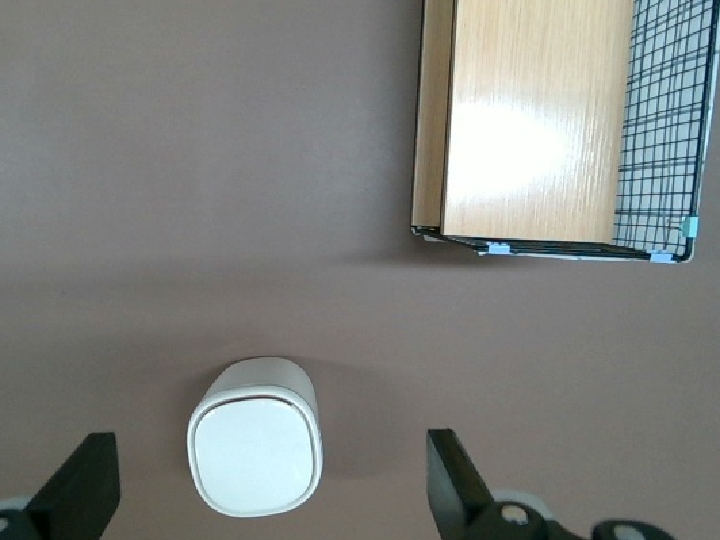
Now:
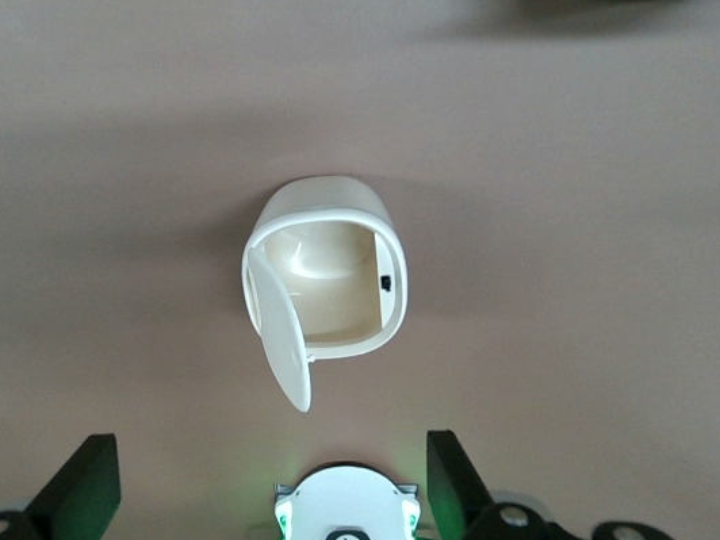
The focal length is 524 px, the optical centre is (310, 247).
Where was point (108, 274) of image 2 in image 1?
[75, 432]
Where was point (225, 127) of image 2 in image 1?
[189, 316]
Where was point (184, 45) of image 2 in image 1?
[165, 254]
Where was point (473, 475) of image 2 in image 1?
on the gripper
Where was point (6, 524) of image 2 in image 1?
on the gripper
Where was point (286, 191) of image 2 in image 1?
[233, 368]
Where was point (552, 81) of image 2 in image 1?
[439, 296]
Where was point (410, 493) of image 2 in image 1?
out of view
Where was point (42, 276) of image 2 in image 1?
[16, 431]
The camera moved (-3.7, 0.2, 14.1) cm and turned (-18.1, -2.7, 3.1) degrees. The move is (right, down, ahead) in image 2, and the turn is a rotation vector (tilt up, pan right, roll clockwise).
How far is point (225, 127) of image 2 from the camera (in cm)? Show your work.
Same point in image 1: (189, 316)
Lens distortion: small
Without the rotation = (189, 316) rotated by (18.1, 2.7, -3.1) degrees = (214, 155)
Parallax in y = 155 - 127 = 28 px
Pixels from centre = 155 - 247 = -92 px
Depth = (focal length · move down - pixels from centre · move ahead) / parallax = (524 · 0.2 - (-92) · 14.1) / 28 = (104.8 - (-1297.2)) / 28 = 1402 / 28 = 50.1 cm
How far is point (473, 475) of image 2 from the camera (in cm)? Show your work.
Same point in image 1: it moves with the camera, so can't triangulate
Depth by eye ≈ 11.2 cm
